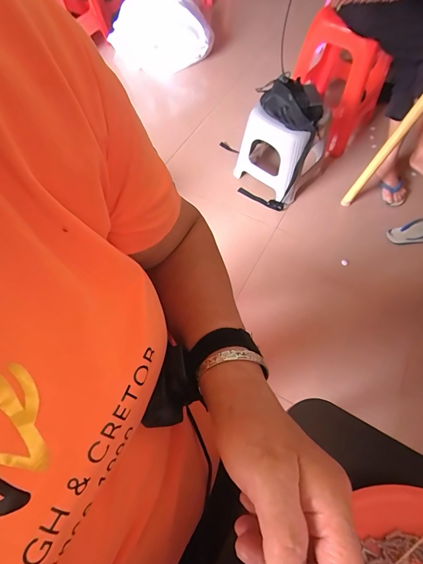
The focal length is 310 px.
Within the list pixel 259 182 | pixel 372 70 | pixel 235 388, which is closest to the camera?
pixel 235 388

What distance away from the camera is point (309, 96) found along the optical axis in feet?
3.590

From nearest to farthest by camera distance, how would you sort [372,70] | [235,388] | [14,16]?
[14,16]
[235,388]
[372,70]

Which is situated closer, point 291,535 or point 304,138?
point 291,535

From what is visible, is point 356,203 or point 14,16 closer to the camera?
point 14,16

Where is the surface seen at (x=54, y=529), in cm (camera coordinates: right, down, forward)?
(-7.9, 12.4, 15.5)

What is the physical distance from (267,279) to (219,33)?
1.851 m

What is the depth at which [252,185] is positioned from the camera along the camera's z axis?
1.364m

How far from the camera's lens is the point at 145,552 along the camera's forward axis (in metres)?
0.258

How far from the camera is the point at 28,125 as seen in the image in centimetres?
14.2

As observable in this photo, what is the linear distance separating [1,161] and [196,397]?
7.76 inches

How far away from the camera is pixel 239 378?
208 mm

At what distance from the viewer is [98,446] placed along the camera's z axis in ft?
0.554

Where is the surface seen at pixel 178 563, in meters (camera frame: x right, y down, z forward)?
(-0.032, 0.274, 0.300)

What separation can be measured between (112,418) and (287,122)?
1.170 meters

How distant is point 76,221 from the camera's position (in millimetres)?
162

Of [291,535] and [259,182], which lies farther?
[259,182]

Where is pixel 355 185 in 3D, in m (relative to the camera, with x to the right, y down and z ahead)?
(0.596, -0.398, 1.277)

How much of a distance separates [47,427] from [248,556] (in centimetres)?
13.4

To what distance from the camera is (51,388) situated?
15.8 cm

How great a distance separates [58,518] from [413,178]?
1.635 m

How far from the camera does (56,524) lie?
156 mm

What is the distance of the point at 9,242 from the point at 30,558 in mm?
151
